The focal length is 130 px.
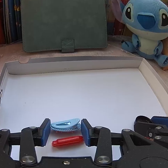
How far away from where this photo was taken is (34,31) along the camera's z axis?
0.27 metres

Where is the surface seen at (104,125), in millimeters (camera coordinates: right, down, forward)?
(31, 61, 182)

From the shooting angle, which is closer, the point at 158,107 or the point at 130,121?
the point at 130,121

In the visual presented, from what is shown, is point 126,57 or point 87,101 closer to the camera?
point 87,101

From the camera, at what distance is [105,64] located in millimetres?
267

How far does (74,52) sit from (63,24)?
7.6 centimetres

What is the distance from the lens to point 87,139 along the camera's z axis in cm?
10.1

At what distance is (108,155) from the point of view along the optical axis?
6.2 cm

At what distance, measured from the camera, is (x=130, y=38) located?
0.38 m

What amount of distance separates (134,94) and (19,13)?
34.0cm

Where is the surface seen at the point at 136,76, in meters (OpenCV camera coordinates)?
(0.119, -0.018, 0.276)

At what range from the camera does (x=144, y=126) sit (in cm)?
15.0

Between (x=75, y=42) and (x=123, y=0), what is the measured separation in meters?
0.21

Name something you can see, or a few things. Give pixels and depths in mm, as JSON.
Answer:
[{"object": "white tray", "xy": [67, 89], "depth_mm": 220}, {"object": "light blue hair clip", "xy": [65, 124], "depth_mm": 160}, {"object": "blue plush", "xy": [149, 25], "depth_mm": 263}, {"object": "green wallet", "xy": [64, 22], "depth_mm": 285}]

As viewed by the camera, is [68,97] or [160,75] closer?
[68,97]

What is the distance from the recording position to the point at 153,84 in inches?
10.00

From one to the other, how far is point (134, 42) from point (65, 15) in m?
0.20

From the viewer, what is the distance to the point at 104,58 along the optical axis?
25.8 cm
